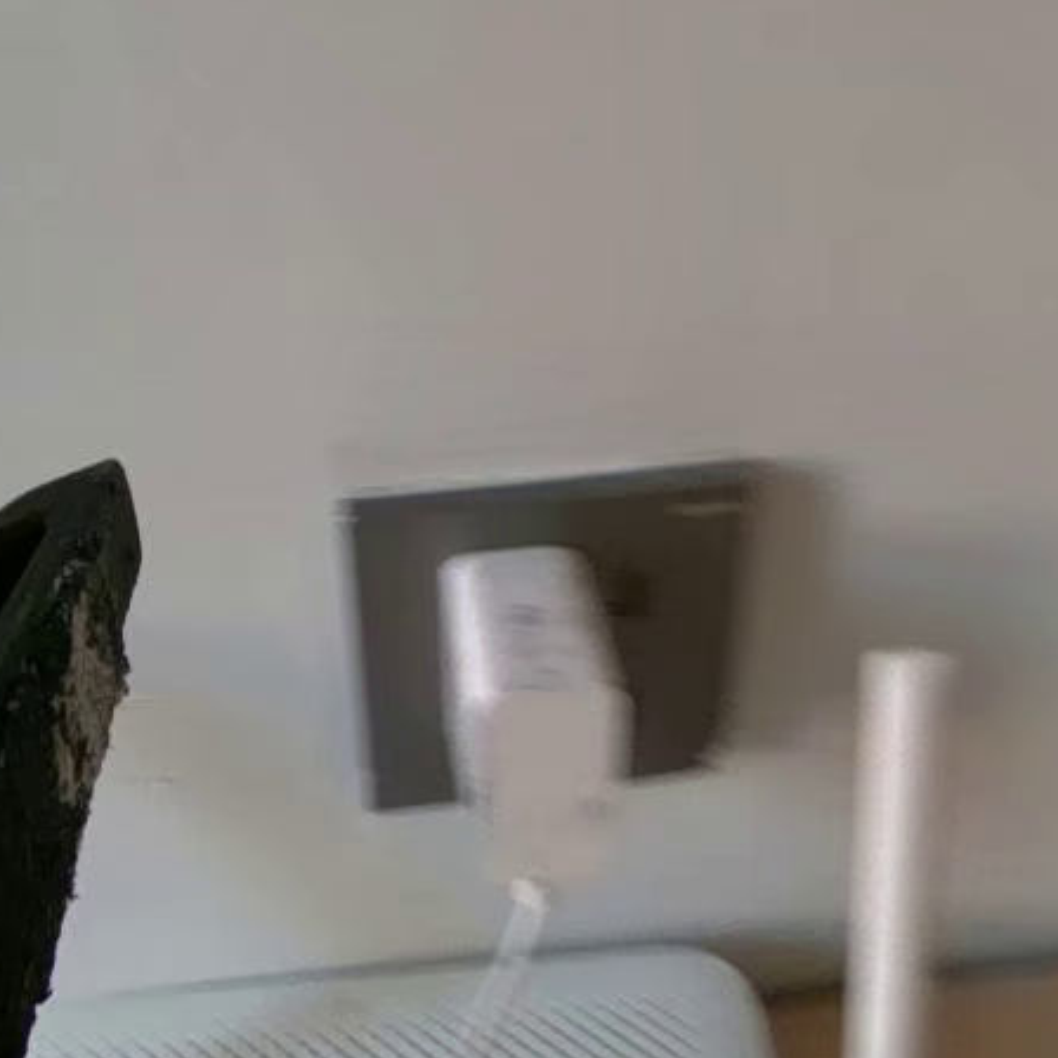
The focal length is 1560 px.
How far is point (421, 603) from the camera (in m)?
0.330
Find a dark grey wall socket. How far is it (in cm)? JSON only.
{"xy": [655, 520], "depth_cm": 32.9}
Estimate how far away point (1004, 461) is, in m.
0.347
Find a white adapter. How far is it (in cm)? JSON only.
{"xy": [530, 669], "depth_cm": 29.9}
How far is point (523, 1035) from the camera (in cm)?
39.7
